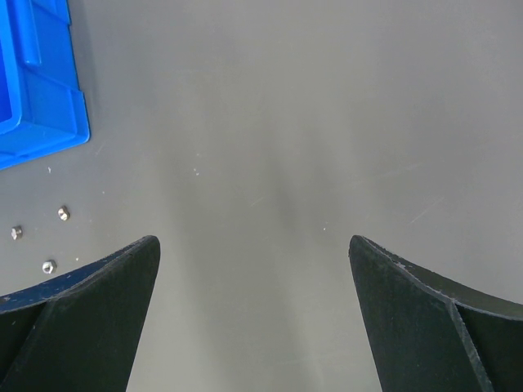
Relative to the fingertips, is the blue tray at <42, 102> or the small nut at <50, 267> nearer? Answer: blue tray
